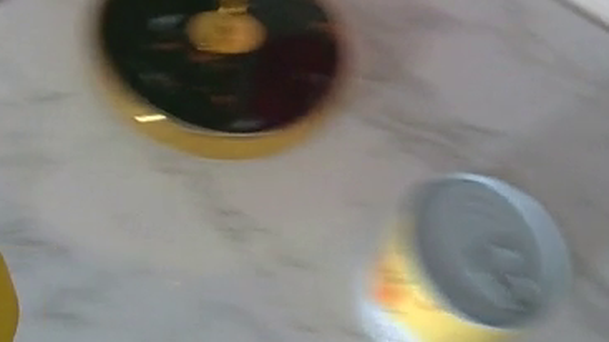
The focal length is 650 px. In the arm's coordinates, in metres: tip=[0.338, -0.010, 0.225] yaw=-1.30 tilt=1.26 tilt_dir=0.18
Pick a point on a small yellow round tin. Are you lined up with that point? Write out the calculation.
Small yellow round tin: pixel (468, 269)
Going straight down, the gripper lands: below the picture
Gap right in the picture ≈ 0.102 m
Gap up in the picture ≈ 0.087 m
Picture right, in the arm's axes = (cos(yaw), sin(yaw)) = (cos(-1.30), sin(-1.30)) = (0.267, -0.964)
Picture up, in the arm's axes = (-sin(yaw), cos(yaw)) = (0.964, 0.267)
Move = gap right * picture right + gap up * picture up = 0.102 * (0.267, -0.964) + 0.087 * (0.964, 0.267) = (0.111, -0.075) m
Goal = tip + move = (0.338, -0.010) + (0.111, -0.075) = (0.449, -0.085) m
Length of the move = sqrt(0.111^2 + (-0.075)^2) = 0.134 m
Lined up (within 0.02 m)? 0.134 >= 0.02, so no
